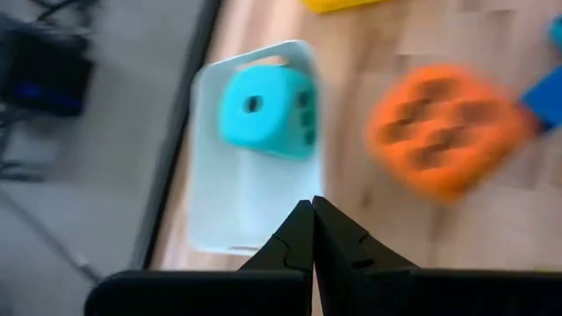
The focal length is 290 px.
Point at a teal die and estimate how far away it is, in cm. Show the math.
Location: (268, 106)
Edges: (261, 151), (282, 66)
Span in pixels = √((282 − 261)² + (151 − 66)²) = 88 px
Real span ≈ 8.0 cm
Distance from the camera = focal length × real span / span in pixels = 290 × 8.0 / 88 = 26.4 cm
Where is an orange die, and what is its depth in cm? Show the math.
Location: (448, 126)
Edges: (399, 83), (487, 172)
Span in pixels = √((487 − 399)² + (172 − 83)²) = 125 px
Real span ≈ 8.5 cm
Distance from the camera = focal length × real span / span in pixels = 290 × 8.5 / 125 = 19.7 cm
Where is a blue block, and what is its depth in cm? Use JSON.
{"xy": [541, 99], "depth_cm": 20.6}
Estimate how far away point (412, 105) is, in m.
0.20
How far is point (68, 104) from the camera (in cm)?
219.6
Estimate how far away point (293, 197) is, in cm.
32.3
